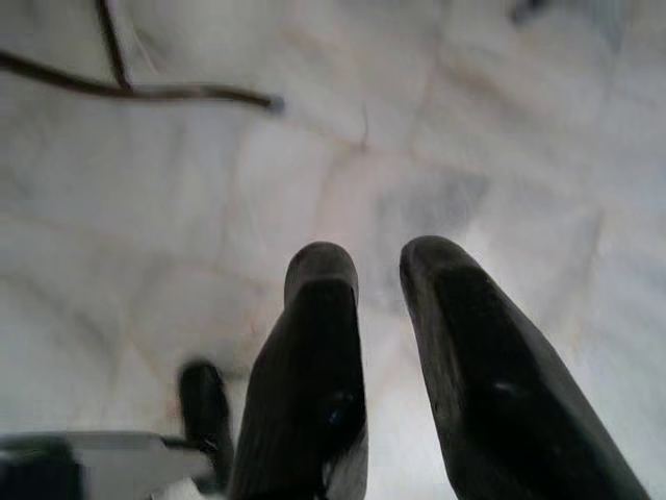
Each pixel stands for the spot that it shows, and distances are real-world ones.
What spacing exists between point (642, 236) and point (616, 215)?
2.00 inches

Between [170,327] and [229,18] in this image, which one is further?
[229,18]

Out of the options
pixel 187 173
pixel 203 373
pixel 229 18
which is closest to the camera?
pixel 203 373

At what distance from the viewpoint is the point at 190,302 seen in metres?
0.652

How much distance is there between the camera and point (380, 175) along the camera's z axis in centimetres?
67.3

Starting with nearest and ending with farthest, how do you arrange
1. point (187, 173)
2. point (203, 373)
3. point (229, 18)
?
point (203, 373), point (187, 173), point (229, 18)

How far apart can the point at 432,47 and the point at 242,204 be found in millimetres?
426

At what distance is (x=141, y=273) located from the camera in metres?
0.664

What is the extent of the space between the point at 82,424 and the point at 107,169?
1.362 feet

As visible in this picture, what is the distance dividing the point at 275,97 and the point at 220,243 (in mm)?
264

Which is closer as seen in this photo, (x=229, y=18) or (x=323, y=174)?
(x=323, y=174)

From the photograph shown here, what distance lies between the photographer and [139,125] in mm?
747

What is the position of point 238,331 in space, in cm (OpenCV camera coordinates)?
(-14.3, 13.1, 64.4)

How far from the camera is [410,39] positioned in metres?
0.739

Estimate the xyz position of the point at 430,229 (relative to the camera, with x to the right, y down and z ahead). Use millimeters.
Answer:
(152, -25, 660)

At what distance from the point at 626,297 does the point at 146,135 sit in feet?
2.715

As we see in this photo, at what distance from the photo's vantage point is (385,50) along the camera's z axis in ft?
2.403

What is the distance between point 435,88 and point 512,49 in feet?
0.560

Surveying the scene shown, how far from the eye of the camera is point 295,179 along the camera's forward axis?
0.677 metres

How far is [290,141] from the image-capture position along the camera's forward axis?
692 mm

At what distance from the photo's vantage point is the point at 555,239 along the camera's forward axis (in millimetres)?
658

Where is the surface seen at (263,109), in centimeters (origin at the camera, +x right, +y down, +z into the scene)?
(-11.6, -22.8, 71.0)

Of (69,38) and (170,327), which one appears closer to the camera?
(170,327)
